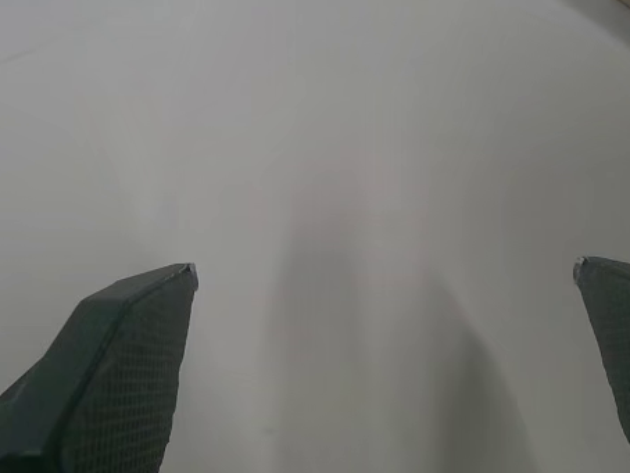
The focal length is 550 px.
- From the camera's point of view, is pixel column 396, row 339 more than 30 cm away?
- no
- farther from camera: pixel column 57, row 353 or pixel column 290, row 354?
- pixel column 290, row 354
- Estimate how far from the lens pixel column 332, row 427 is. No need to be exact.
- around 12 cm
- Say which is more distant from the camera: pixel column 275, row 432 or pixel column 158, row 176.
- pixel column 158, row 176
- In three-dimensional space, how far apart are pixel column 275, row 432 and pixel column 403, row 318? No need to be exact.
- around 4 cm
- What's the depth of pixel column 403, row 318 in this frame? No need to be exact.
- around 13 cm
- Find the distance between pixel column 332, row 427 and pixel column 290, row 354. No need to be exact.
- around 2 cm
